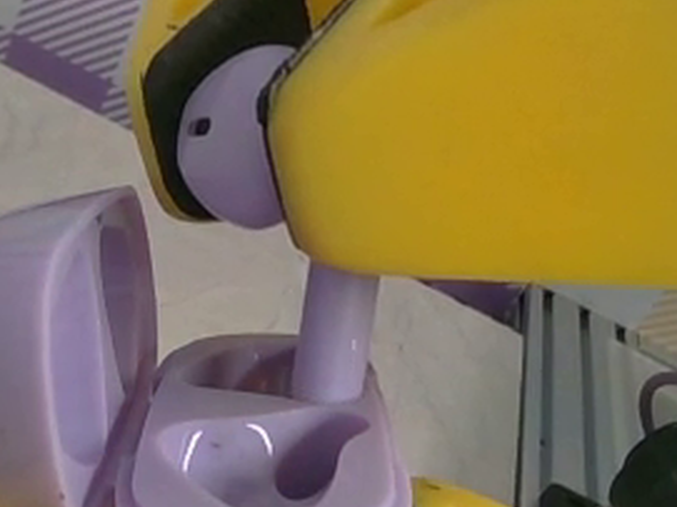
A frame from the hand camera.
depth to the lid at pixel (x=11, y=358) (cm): 6.0
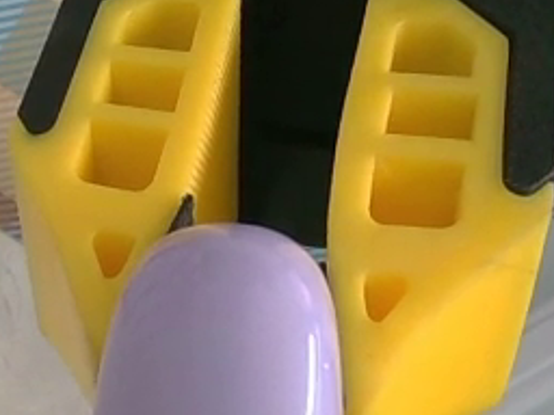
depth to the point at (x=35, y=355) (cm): 58.6
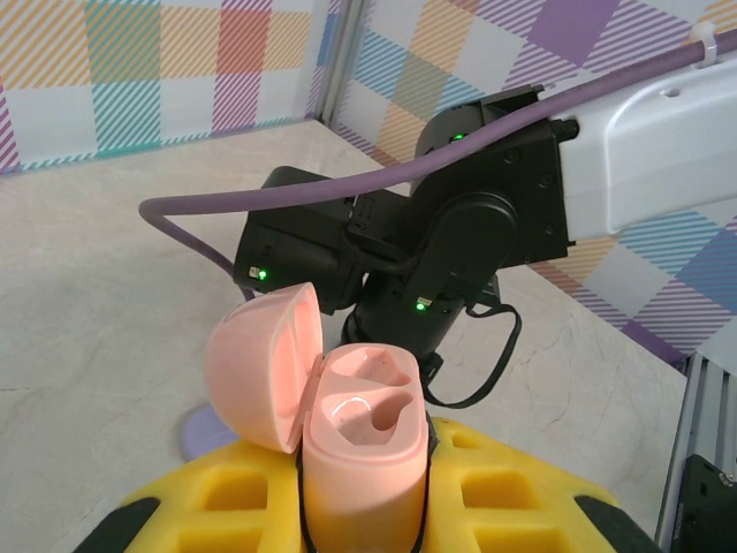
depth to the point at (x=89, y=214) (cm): 48.1
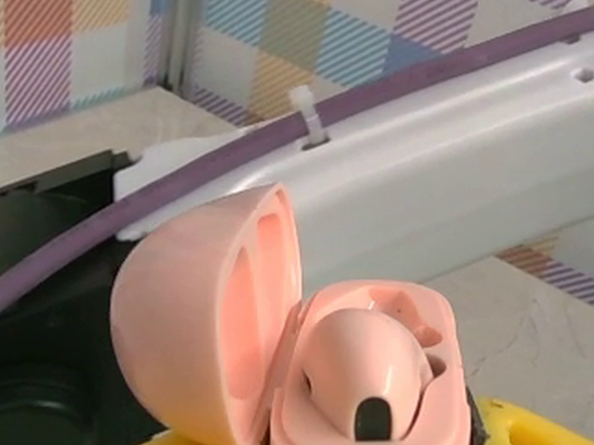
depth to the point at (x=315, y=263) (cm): 20.0
